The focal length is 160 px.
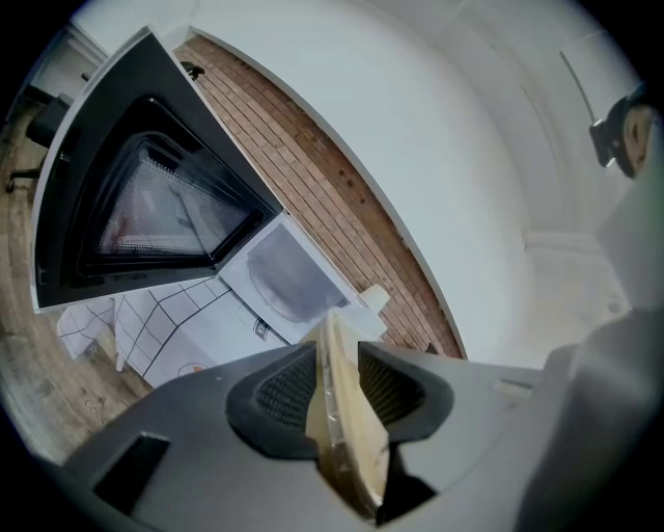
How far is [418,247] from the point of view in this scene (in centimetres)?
79.1

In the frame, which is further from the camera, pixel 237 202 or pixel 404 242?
pixel 404 242

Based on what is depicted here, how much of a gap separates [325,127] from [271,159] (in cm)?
32.7

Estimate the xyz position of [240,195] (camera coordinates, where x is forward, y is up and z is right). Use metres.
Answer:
(0.195, 0.100, -0.134)

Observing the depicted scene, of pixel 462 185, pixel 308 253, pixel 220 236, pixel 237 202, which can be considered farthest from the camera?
pixel 462 185

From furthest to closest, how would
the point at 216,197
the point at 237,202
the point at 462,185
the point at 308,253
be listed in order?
the point at 462,185 > the point at 308,253 > the point at 237,202 > the point at 216,197

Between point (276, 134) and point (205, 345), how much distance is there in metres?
0.986

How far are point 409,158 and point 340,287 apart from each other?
2.542ft

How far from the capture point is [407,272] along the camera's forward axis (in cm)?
95.5

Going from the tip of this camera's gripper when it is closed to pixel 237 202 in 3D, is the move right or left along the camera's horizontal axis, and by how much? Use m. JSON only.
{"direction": "left", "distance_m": 0.154}

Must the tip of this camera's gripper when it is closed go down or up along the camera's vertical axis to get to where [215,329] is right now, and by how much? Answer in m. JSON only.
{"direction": "down", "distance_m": 0.072}

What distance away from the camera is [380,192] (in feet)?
2.403

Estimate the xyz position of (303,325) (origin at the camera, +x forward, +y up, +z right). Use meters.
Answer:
(0.466, -0.190, -0.095)

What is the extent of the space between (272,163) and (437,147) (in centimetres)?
94.0

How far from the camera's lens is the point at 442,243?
31.83 inches

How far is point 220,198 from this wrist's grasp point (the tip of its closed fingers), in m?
0.225

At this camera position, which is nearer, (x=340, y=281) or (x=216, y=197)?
(x=216, y=197)

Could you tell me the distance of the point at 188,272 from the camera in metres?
0.222

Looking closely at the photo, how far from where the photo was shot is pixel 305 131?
2.323 ft

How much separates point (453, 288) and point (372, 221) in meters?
0.700

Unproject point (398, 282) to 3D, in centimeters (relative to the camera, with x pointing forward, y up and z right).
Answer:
(95.6, -10.8, 41.5)

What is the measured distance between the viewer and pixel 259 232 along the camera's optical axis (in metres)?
0.341

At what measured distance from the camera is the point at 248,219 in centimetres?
28.5

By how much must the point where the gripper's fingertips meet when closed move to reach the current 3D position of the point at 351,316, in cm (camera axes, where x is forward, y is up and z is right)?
(31.2, -8.9, 4.0)

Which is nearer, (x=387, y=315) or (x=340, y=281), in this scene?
(x=340, y=281)

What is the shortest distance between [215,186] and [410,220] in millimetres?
820

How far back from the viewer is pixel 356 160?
2.234 feet
